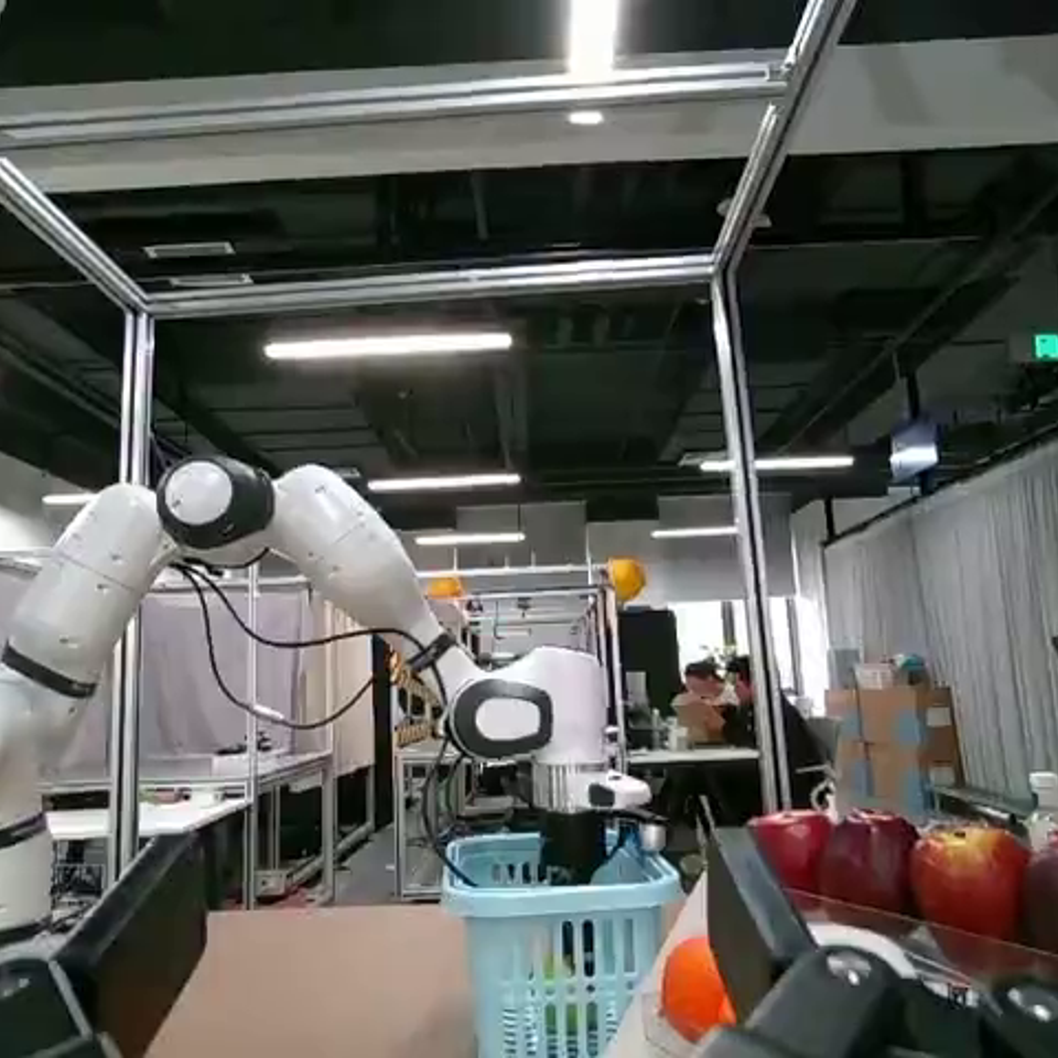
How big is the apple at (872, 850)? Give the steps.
Physical span: about 6.3 cm
Edges: (860, 904), (881, 814)
Span in the image = sqrt((881 - 860)^2 + (904 - 814)^2) = 92 px
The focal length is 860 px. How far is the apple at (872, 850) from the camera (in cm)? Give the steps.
Depth = focal length * physical span / span in the image = 860 * 6.3 / 92 = 58.9 cm
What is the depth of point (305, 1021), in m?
0.95
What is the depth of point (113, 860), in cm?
148.6
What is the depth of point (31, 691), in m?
0.87
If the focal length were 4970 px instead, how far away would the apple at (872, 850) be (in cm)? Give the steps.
Depth = focal length * physical span / span in the image = 4970 * 6.3 / 92 = 340.3 cm
